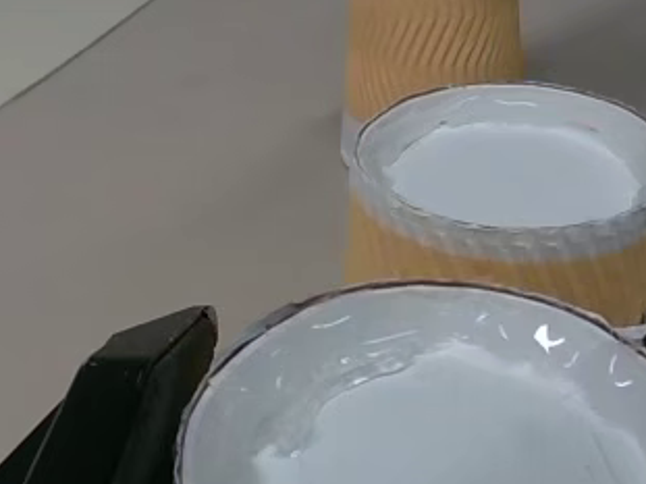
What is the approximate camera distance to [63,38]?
435 millimetres

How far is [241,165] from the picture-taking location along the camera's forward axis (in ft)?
1.002

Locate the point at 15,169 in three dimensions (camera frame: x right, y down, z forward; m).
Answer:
(-0.117, -0.028, 0.319)

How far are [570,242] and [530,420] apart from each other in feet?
0.137

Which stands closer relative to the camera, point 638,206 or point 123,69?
point 638,206

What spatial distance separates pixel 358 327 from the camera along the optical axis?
0.271 ft

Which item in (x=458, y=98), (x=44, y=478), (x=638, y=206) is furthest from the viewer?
(x=458, y=98)

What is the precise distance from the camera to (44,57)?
414 mm

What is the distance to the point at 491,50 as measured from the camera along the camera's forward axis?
0.263 metres

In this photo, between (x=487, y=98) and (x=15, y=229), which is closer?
(x=487, y=98)

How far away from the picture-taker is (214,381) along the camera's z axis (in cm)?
7.5

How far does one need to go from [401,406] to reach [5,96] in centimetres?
34.6

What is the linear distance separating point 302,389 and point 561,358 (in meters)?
0.025

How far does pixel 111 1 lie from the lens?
0.478 m

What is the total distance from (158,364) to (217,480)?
0.015 metres

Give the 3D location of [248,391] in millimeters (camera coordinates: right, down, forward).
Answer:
(-7, 14, 76)

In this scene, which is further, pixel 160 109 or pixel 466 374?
pixel 160 109

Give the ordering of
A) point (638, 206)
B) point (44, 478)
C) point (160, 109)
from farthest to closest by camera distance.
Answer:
point (160, 109) > point (638, 206) > point (44, 478)

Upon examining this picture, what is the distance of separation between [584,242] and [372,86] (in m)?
0.173

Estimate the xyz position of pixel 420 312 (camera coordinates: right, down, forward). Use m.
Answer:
(0.010, 0.007, 0.084)

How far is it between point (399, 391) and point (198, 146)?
25.4 centimetres

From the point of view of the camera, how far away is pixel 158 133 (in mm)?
333

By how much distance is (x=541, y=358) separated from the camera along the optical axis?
0.260ft
